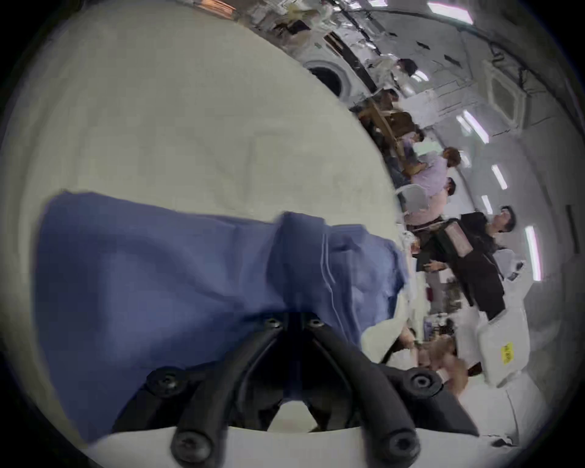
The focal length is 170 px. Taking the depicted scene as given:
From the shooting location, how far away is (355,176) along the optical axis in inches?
14.91

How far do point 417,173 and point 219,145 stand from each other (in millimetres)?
1620

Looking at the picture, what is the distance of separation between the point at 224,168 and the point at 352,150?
1.450 ft

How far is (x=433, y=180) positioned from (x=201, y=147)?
1708 mm

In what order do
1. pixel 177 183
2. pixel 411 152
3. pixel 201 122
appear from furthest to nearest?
pixel 411 152
pixel 201 122
pixel 177 183

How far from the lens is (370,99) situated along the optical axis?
3.201 feet

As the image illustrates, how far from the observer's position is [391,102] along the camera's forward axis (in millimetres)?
1188

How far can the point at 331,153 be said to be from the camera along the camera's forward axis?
0.31 meters

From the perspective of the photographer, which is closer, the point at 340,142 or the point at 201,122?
the point at 201,122

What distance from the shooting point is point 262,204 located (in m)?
0.15

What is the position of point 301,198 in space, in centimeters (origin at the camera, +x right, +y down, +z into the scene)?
(1.0, -4.1, 19.4)

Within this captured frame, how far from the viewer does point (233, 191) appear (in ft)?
0.42

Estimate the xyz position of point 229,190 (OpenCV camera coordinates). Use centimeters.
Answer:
(-4.9, -3.4, 12.7)

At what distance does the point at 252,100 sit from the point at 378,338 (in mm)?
463

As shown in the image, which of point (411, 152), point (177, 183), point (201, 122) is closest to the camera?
point (177, 183)

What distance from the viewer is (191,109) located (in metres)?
0.11

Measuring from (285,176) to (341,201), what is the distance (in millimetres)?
128

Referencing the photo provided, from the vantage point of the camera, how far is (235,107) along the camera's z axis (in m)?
0.15

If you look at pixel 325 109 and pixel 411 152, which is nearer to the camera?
pixel 325 109

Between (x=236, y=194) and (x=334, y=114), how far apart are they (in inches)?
20.81

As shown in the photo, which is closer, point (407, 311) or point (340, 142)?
point (340, 142)

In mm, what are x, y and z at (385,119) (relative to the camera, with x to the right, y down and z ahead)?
(880, -1091, 1254)

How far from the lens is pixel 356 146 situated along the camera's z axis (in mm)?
527
